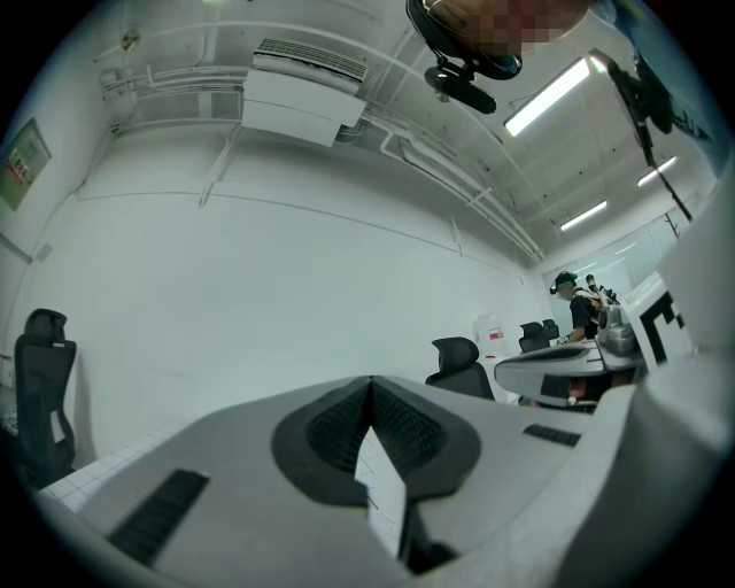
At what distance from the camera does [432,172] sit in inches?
56.97

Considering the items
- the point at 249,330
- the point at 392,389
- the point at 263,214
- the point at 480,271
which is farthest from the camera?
the point at 480,271

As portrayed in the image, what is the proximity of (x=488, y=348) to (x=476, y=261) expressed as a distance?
114.5 cm

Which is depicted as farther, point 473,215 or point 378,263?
point 473,215

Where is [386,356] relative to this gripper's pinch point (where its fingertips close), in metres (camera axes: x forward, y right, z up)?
(0.948, 0.106, -0.347)

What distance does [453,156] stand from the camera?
4.836ft

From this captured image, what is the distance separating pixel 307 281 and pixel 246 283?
0.335m

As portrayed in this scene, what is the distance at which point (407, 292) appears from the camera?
1.294 meters

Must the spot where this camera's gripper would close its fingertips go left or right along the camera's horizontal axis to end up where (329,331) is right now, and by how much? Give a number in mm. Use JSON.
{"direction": "left", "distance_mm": 229}

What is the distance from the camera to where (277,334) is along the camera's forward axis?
81.3cm

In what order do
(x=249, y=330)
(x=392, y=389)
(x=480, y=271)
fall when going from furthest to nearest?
(x=480, y=271)
(x=249, y=330)
(x=392, y=389)

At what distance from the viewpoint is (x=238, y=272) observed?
2.627 ft

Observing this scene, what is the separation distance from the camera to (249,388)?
67.2 cm

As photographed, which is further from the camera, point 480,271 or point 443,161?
point 480,271

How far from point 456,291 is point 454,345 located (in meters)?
1.004

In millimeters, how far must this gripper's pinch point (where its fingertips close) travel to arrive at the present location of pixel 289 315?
875

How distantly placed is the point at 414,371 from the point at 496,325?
3.242 feet

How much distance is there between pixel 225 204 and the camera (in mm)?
846

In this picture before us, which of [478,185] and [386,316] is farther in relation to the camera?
[478,185]

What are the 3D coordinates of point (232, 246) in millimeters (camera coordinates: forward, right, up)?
(818, -771, 269)

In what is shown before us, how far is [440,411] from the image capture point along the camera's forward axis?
0.065 metres

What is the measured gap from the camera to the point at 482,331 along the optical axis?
1494 millimetres

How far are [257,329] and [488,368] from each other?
208.2 centimetres

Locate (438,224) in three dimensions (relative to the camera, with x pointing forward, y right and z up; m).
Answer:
(1.834, 0.800, 0.796)

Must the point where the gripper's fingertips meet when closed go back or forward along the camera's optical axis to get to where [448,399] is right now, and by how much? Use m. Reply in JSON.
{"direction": "back", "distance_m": 0.035}

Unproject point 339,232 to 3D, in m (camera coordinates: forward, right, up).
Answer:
(1.173, -0.205, 0.432)

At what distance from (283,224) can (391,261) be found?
809mm
